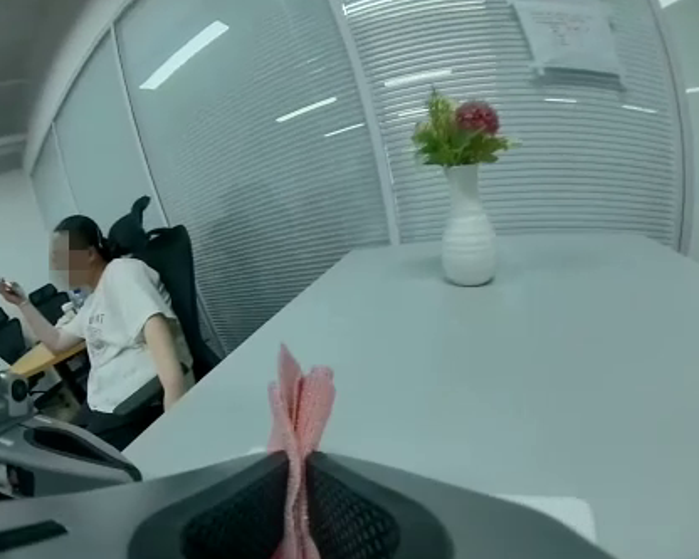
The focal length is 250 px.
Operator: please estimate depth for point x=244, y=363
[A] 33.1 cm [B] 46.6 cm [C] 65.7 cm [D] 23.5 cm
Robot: A
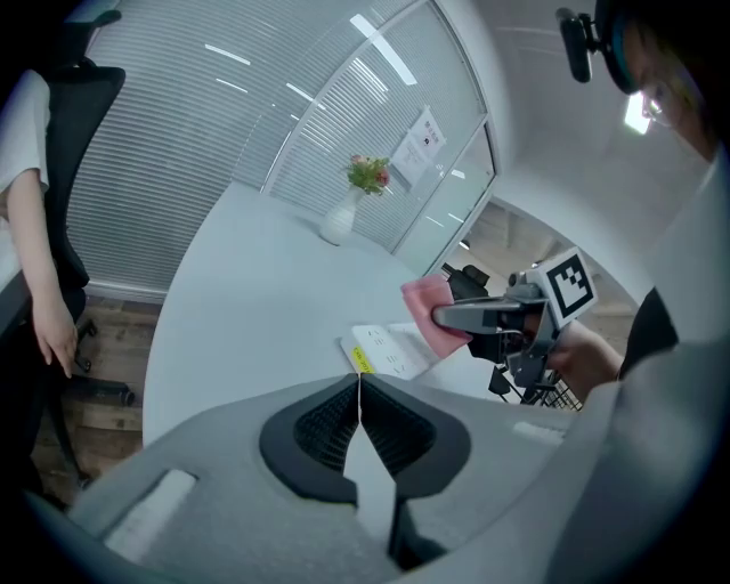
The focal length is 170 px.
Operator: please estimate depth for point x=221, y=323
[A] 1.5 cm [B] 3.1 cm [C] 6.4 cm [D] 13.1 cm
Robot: D
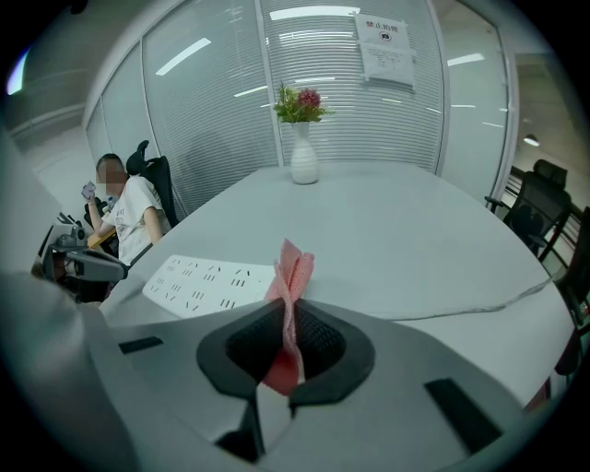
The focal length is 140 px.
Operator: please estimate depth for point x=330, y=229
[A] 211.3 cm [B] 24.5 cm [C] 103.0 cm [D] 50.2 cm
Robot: B
